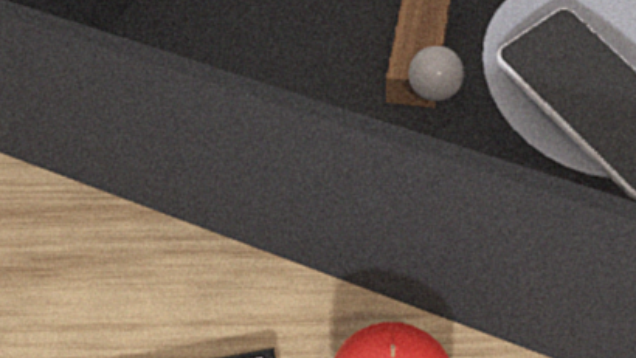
Operator: What distance separates the phone at (604, 104) from the camera? Answer in centimeters. Answer in a sentence.
Robot: The phone at (604, 104) sits about 78.2cm away.
Operator: What distance separates the block at (416, 34) from the camera? Answer in centimeters. Answer in a sentence.
Robot: The block at (416, 34) sits about 94.4cm away.
Operator: What distance separates the ball at (436, 73) from the camera? Answer in centimeters. Answer in a sentence.
Robot: The ball at (436, 73) sits about 86.6cm away.
Operator: What distance separates the spot at (475, 333) from the camera? Answer in centimeters. Answer in a sentence.
Robot: The spot at (475, 333) sits about 79.9cm away.
Operator: What distance separates the spot at (205, 163) from the camera? Answer in centimeters. Answer in a sentence.
Robot: The spot at (205, 163) sits about 79.7cm away.
Operator: What distance separates the spot at (165, 90) from the camera? Answer in centimeters. Answer in a sentence.
Robot: The spot at (165, 90) sits about 75.4cm away.
Operator: Which lies at the greater depth: the spot at (262, 76) or the spot at (168, 338)? Tell me briefly.
Robot: Farther: the spot at (262, 76)
Operator: which of the spot at (584, 267) and the spot at (185, 8) does the camera see from farther away
Answer in a sentence.
Robot: I think the spot at (185, 8).
